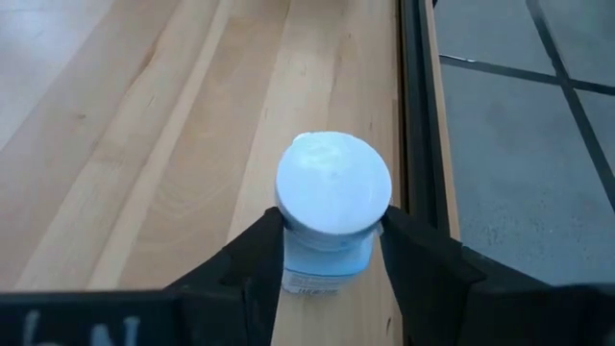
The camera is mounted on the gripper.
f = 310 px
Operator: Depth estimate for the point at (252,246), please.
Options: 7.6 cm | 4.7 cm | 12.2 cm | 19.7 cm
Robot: 7.6 cm
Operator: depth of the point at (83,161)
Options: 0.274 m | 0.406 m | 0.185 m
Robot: 0.185 m
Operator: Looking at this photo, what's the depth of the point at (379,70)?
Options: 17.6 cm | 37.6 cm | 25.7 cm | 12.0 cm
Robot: 25.7 cm
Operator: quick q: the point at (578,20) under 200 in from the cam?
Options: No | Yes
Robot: Yes
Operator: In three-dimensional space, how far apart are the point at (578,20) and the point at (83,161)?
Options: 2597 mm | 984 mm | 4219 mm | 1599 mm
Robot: 2597 mm
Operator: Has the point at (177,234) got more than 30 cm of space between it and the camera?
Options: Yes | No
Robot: No
